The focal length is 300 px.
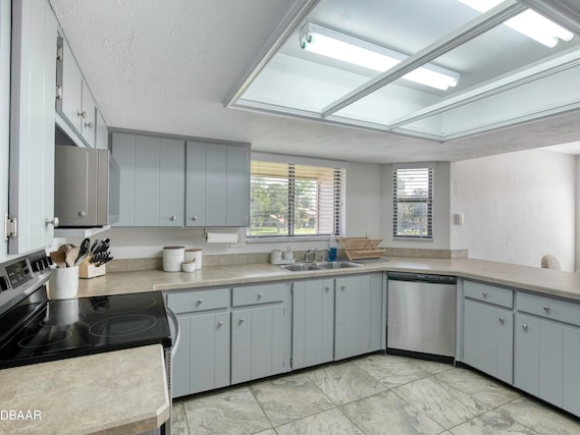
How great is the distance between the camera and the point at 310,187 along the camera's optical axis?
3465 mm

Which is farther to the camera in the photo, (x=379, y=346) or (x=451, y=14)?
(x=379, y=346)

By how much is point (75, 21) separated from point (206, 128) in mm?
1316

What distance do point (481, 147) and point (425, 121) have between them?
76 centimetres

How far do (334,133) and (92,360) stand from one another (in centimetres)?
211

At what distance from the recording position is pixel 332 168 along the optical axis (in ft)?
11.7

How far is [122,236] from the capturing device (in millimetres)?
2606

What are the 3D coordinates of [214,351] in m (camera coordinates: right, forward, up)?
(-0.58, 2.28, -1.03)

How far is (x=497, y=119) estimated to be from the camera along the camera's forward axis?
2347 millimetres

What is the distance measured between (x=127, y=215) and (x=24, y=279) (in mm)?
1214

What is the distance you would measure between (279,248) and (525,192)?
12.7ft

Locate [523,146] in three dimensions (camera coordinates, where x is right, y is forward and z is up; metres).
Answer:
(2.22, 2.91, 0.68)

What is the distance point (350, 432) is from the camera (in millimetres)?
1944

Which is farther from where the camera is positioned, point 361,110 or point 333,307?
point 333,307

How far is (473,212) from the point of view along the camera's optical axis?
3831mm

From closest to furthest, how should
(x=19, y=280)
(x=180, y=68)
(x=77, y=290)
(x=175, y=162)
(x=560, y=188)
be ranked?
(x=19, y=280)
(x=180, y=68)
(x=77, y=290)
(x=175, y=162)
(x=560, y=188)

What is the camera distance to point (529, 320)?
229 centimetres

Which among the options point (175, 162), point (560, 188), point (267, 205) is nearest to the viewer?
point (175, 162)

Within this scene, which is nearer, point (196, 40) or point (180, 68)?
point (196, 40)

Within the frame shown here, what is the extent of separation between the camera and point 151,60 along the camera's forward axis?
136 centimetres

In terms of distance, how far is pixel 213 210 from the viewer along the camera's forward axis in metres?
2.71

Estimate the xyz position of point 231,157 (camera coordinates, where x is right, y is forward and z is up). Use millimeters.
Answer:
(-541, 2785, 557)

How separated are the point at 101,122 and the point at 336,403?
8.58ft
